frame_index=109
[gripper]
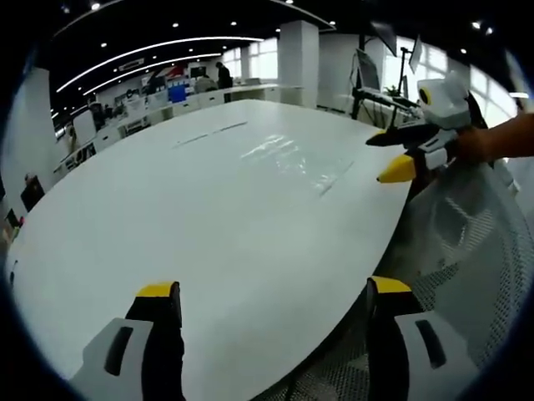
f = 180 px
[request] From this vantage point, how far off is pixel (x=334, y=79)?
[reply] Roughly 368 centimeters.
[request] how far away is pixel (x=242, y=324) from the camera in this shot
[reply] About 14 centimeters from the camera.
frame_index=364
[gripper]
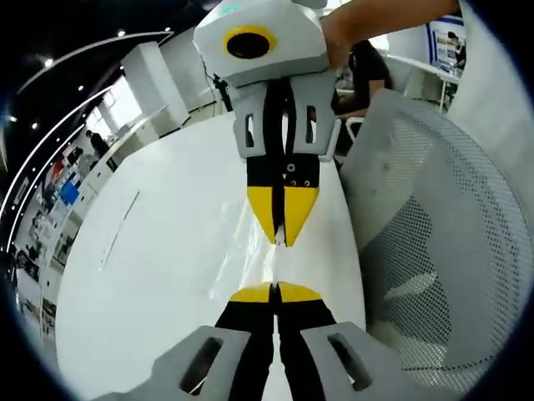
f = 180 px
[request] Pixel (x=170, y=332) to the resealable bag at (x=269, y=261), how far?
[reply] Somewhere around 20 centimeters.
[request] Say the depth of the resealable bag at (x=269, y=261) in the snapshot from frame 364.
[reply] The camera is 24 centimeters from the resealable bag at (x=269, y=261) in the snapshot from frame 364.
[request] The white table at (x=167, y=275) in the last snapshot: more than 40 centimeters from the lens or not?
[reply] no
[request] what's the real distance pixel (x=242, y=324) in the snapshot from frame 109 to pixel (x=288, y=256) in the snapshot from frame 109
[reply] ~9 centimeters
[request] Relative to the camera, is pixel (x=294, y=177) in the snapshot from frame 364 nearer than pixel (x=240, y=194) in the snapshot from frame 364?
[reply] yes
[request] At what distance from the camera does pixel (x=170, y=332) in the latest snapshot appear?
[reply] Looks like 18 centimeters.
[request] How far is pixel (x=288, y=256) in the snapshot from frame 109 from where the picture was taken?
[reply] The depth is 20 centimeters.
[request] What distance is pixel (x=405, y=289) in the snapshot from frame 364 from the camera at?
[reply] Looks like 13 centimeters.
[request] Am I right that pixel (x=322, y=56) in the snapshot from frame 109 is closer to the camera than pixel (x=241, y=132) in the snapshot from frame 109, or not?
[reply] no
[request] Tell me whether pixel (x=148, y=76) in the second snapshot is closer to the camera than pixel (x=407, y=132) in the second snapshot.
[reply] no
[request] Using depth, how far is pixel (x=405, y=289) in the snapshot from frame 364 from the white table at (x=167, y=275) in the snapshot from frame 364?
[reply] Looks like 35 centimeters.
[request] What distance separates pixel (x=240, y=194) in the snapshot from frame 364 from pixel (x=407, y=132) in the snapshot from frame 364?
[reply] Approximately 31 centimeters.
